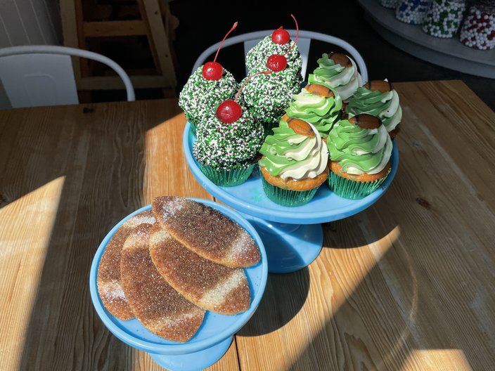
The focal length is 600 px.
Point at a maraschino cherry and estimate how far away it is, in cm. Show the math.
Location: (214, 66)
Edge pixels: (208, 79), (235, 22)
Span in the image = √((235 − 208)² + (79 − 22)²) = 63 px
Real span ≈ 7.2 cm
Distance = focal length × real span ÷ span in the image = 600 × 7.2 ÷ 63 = 68.6 cm
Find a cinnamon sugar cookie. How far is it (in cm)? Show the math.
Location: (155, 291)
Edge pixels: (126, 239), (183, 341)
Span in the image = √((183 − 126)² + (341 − 239)²) = 117 px
Real span ≈ 10.9 cm
Distance = focal length × real span ÷ span in the image = 600 × 10.9 ÷ 117 = 55.9 cm
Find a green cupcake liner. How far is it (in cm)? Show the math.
Location: (287, 194)
Edge pixels: (263, 190), (311, 198)
Span in the image = √((311 − 263)² + (198 − 190)²) = 49 px
Real span ≈ 5.4 cm
Distance = focal length × real span ÷ span in the image = 600 × 5.4 ÷ 49 = 66.1 cm
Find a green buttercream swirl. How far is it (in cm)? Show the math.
Location: (293, 154)
Edge pixels: (261, 147), (327, 160)
Span in the image = √((327 − 261)² + (160 − 147)²) = 67 px
Real span ≈ 7.2 cm
Distance = focal length × real span ÷ span in the image = 600 × 7.2 ÷ 67 = 64.5 cm
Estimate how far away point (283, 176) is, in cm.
63.8
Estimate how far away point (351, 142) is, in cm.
65.3
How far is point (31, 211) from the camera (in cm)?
77.2
